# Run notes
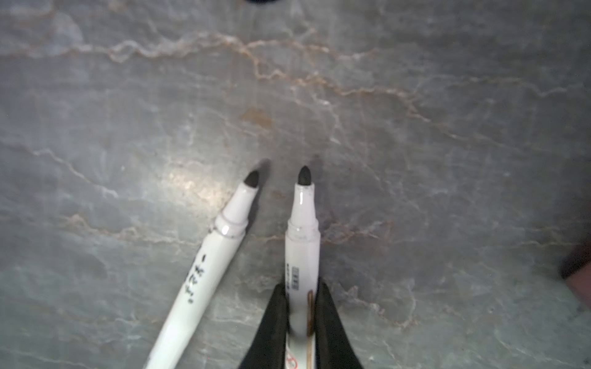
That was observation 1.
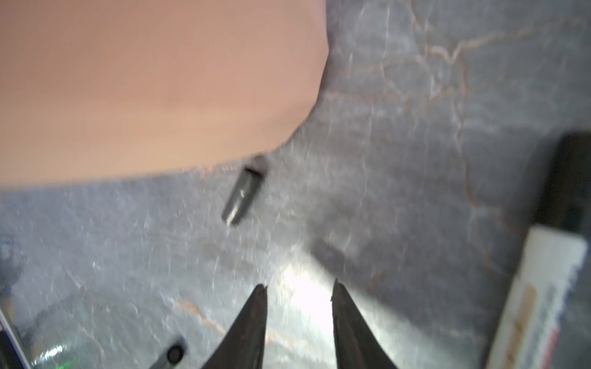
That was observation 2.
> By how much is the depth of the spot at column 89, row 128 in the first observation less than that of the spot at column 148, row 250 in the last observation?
9.4 cm
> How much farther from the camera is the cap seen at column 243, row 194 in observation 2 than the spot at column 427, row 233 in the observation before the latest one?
4.5 cm
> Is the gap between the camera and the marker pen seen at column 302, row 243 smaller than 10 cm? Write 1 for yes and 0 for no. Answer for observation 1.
1
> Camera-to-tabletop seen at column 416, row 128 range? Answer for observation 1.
7.6 cm
